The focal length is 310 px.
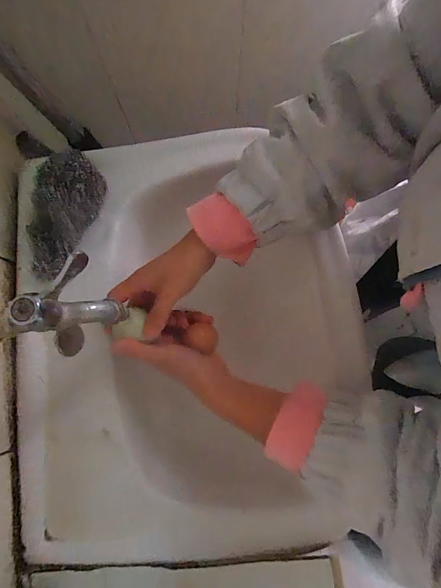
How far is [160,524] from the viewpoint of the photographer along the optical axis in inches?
12.54

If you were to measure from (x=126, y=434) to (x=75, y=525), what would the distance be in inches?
3.67

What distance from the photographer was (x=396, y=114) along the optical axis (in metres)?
0.233

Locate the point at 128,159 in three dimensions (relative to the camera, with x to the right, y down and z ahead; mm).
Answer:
(-111, -161, 376)

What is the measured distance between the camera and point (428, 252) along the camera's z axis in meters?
0.189

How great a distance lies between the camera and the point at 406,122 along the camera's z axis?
0.768 feet

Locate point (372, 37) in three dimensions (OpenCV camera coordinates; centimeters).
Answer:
(11.0, -18.4, 22.6)

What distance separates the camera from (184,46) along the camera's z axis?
0.442 metres

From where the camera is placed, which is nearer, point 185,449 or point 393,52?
point 393,52

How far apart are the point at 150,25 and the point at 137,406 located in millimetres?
477

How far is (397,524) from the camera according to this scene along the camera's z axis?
0.664 ft

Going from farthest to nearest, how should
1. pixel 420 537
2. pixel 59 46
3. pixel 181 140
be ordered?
1. pixel 59 46
2. pixel 181 140
3. pixel 420 537

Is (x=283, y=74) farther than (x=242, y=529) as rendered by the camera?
Yes

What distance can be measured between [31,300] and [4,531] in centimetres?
24.8

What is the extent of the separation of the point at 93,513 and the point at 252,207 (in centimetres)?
34.4

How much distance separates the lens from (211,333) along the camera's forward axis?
1.140 feet

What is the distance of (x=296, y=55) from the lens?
1.543 feet

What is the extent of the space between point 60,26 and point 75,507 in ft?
1.866

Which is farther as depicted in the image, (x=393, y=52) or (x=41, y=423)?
(x=41, y=423)

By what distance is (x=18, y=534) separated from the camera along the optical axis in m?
0.308

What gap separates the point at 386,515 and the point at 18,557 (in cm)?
33.5

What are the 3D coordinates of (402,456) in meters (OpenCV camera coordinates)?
(0.127, 0.113, 0.219)

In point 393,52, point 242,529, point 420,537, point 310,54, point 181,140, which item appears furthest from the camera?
point 310,54
